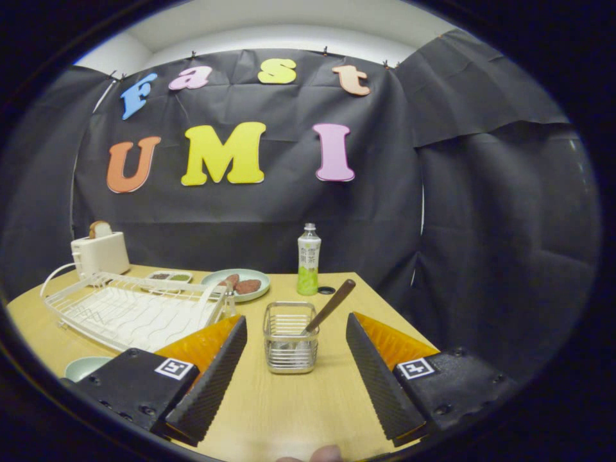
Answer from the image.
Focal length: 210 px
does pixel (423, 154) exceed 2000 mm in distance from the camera no
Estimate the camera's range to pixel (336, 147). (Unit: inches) 31.2 in, roughly.
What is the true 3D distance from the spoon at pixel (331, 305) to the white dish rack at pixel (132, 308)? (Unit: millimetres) Approximately 463 mm.
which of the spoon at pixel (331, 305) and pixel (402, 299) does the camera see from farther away pixel (402, 299)
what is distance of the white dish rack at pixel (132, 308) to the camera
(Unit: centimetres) It's 31.5 cm away.
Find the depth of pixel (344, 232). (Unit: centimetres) Around 84.6 cm.
